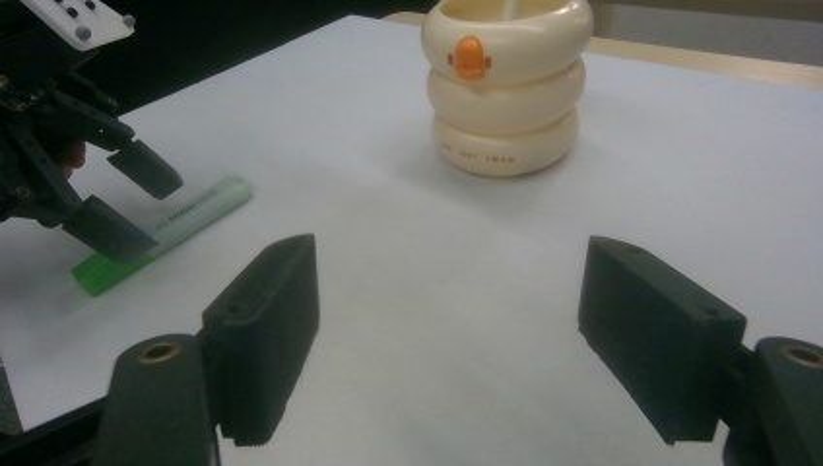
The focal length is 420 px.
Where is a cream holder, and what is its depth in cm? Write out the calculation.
Location: (507, 74)
Edge pixels: (427, 88), (583, 88)
Size in pixels = 583 - 427 = 156 px
Physical size ≈ 9.5 cm
Distance = focal length · physical size / size in pixels = 420 · 9.5 / 156 = 25.6 cm
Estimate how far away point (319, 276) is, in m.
0.245
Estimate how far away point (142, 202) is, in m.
0.325
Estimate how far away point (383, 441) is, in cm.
17.2
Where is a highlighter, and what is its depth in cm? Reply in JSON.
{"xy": [98, 272], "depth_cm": 25.6}
